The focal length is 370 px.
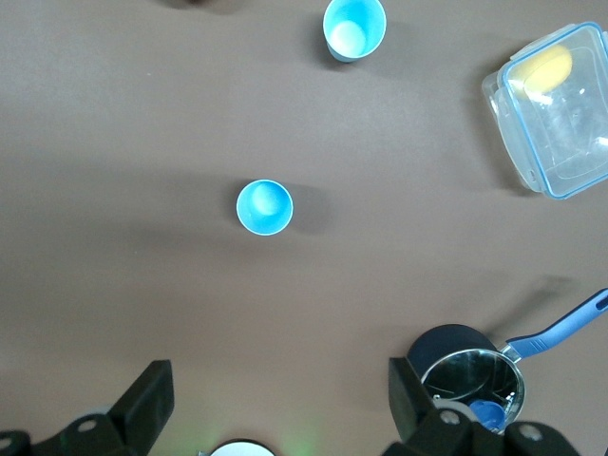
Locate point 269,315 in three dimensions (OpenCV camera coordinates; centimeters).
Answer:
(-6.3, 14.6, 62.4)

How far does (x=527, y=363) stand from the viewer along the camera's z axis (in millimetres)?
640

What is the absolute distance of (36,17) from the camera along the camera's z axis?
20.19 inches

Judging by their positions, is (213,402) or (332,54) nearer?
(332,54)

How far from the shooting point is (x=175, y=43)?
20.45 inches

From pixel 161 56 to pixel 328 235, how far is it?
0.359 m

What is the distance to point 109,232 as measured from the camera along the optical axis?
589mm

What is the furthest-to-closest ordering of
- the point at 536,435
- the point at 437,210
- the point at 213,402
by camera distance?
the point at 213,402, the point at 437,210, the point at 536,435

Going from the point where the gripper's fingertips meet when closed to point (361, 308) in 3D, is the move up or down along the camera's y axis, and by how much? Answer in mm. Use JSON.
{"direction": "down", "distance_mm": 73}

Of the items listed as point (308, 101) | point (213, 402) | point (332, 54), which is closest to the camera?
point (332, 54)

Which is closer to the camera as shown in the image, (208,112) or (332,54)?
(332,54)

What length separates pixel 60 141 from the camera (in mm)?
554

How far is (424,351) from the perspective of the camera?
0.597 meters

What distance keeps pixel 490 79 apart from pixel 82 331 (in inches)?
30.16

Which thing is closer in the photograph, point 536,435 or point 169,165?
point 536,435

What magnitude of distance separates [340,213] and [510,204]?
267 millimetres

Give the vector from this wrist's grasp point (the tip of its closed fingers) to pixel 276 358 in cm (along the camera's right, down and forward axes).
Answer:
(-4.1, 16.7, 48.0)

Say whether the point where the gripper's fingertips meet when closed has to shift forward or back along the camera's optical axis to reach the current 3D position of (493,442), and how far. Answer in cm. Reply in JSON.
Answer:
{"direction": "back", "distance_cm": 6.4}

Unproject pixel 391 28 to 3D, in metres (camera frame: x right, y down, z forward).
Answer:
(0.120, -0.283, 0.512)

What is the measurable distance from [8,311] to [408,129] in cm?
72.8

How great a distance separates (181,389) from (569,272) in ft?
2.287

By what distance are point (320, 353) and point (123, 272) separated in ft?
1.180

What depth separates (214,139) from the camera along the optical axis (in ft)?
1.812

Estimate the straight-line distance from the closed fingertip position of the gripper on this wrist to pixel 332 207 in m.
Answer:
0.427

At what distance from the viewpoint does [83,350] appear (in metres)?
0.643

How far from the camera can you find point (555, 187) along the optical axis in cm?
51.3

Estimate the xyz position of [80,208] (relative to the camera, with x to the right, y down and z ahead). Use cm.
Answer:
(-35.9, -3.3, 57.9)
